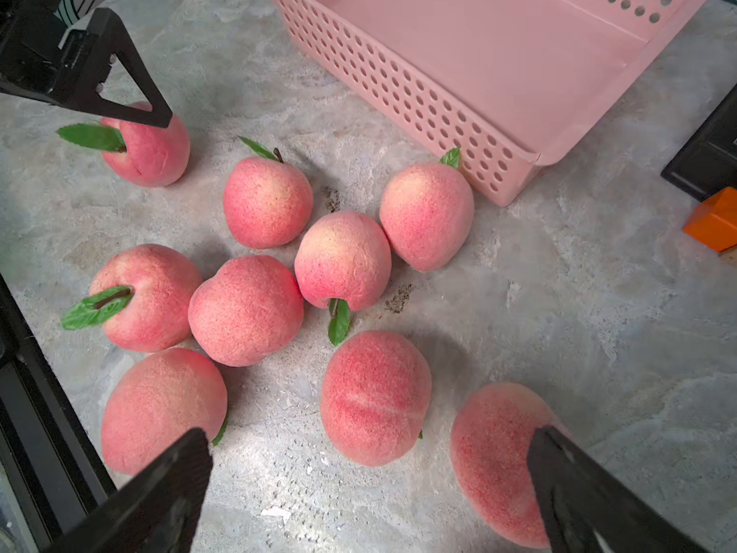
After a 30 cm push forward along its pointing axis, is the end effector still shy of the orange cube at pixel <726, 219>? -> No.
How far left/right must the TCP travel to sit in line with the pink basket at pixel <496, 60>? Report lengths in centimetres. -> Close to 13.8 cm right.
Before grasping the orange cube at pixel <726, 219>, does the gripper need to go left? -> No.
